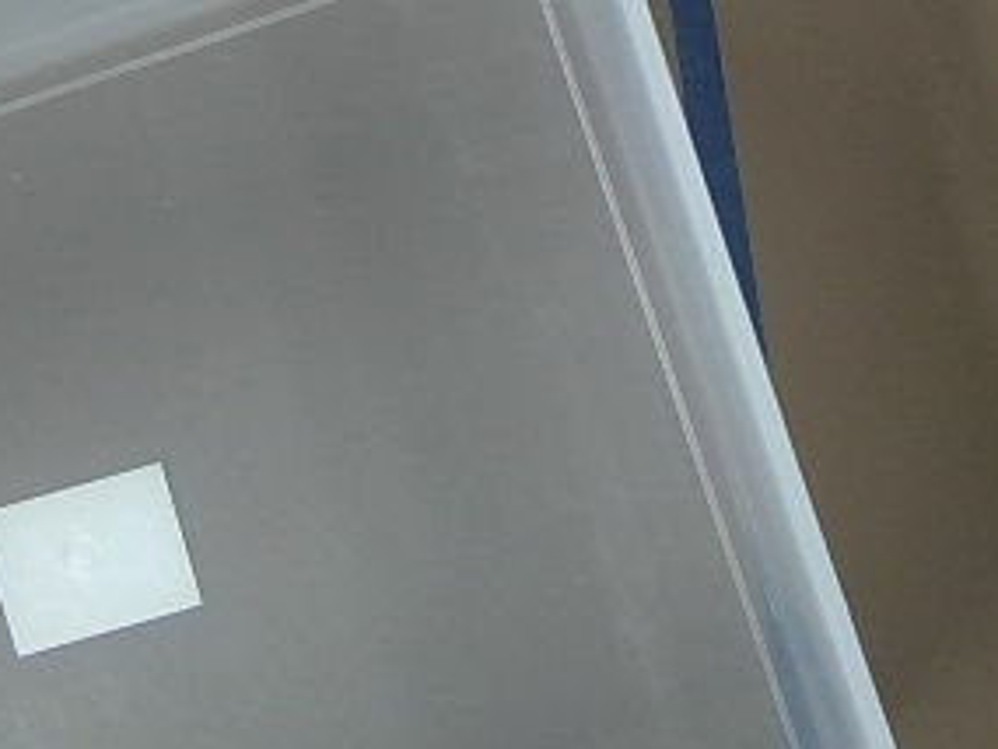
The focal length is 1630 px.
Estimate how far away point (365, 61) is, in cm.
37.6
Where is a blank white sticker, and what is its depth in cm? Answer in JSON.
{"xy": [85, 568], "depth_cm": 37.9}
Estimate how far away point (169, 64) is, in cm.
37.6
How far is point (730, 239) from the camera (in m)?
0.379
